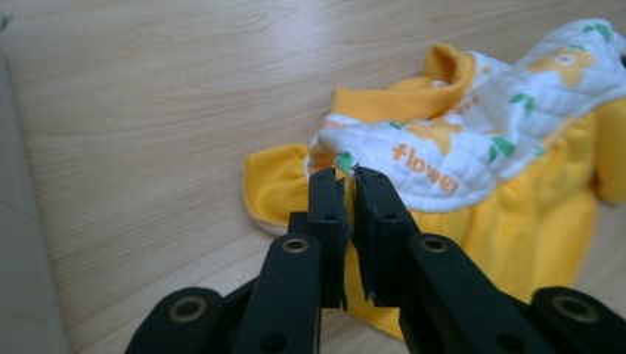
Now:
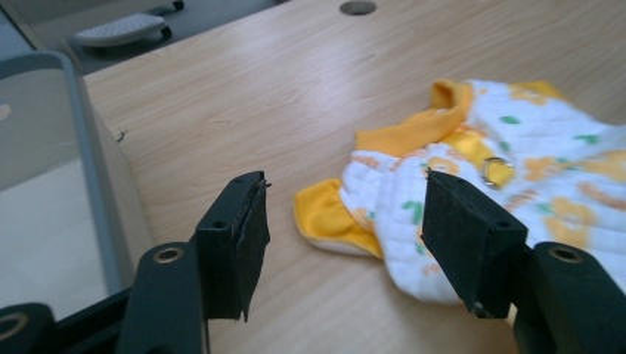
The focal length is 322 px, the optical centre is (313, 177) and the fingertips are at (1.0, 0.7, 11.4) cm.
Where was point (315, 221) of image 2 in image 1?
[268, 197]
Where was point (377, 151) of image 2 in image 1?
[357, 119]
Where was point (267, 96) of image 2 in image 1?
[226, 15]
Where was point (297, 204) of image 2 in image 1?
[248, 170]
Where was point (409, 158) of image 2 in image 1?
[392, 134]
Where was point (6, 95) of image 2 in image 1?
out of view
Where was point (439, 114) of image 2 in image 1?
[436, 87]
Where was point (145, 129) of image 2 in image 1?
[43, 20]
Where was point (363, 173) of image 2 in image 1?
[336, 143]
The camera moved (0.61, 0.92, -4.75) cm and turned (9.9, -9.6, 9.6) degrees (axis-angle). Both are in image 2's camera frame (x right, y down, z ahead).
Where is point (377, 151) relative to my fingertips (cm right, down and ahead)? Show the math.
In image 1: (357, 119)
Lens distortion: small
With the camera's turn undone = (357, 119) rotated by (-9.9, 9.6, -9.6) degrees = (406, 163)
Shift in x = 406 - 377 = 29 px
Pixels from centre = 406 - 313 = 93 px
Depth = (focal length × move right - pixels from centre × move ahead) / shift = (322 × 0.61 - 93 × (-4.75)) / 29 = (196.42 - (-441.75)) / 29 = 638.17 / 29 = 22.0 cm
Right of the camera = (x - centre x) × depth / focal length = (377 - 313) × 22.0 / 322 = 4.4 cm
Down from the camera = (y - centre y) × depth / focal length = (151 - 177) × 22.0 / 322 = -1.8 cm
From the fingertips = (right, down, depth) - fingertips = (4.4, -1.8, 22.0) - (1.0, 0.7, 11.4) = (3.4, -2.5, 10.6) cm
Between the fingers? no
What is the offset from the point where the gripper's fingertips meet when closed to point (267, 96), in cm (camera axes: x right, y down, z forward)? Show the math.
In image 1: (226, 15)
Lens distortion: small
With the camera's turn undone = (226, 15) rotated by (-9.9, 9.6, -9.6) degrees = (267, 94)
Shift in y = 94 - 96 = -2 px, too small to triangulate
Depth by eye ≈ 31.1 cm
Right of the camera = (x - centre x) × depth / focal length = (267 - 313) × 31.1 / 322 = -4.4 cm
Down from the camera = (y - centre y) × depth / focal length = (96 - 177) × 31.1 / 322 = -7.8 cm
From the fingertips = (right, down, depth) - fingertips = (-4.4, -7.8, 31.1) - (1.0, 0.7, 11.4) = (-5.4, -8.5, 19.7) cm
Between the fingers? no
